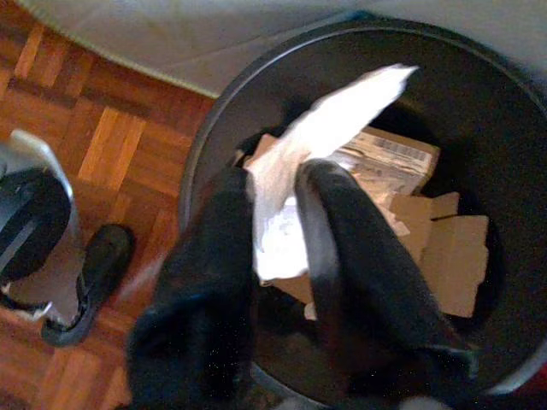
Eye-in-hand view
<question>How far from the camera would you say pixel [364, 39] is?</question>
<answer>26.4 cm</answer>
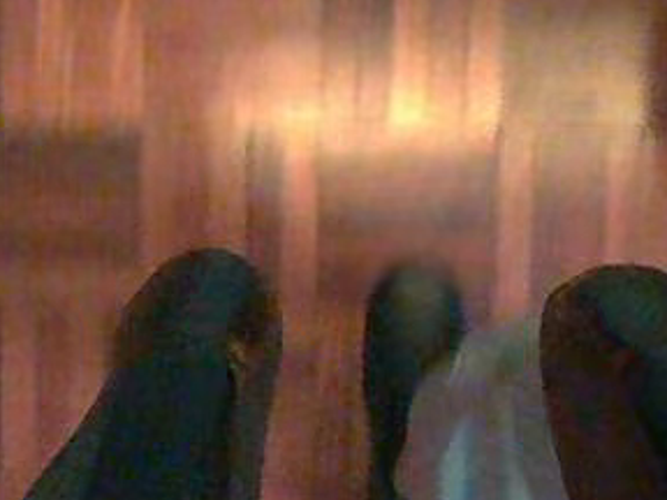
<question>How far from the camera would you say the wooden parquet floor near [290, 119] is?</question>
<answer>63.2 cm</answer>
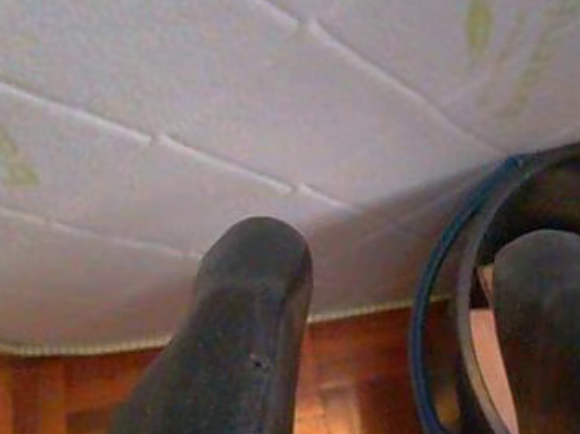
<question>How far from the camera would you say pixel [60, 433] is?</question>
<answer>63.2 cm</answer>
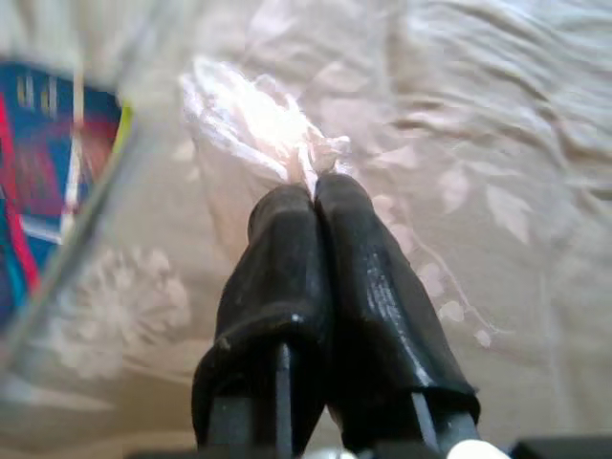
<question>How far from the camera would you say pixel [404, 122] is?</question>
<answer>25.6 cm</answer>
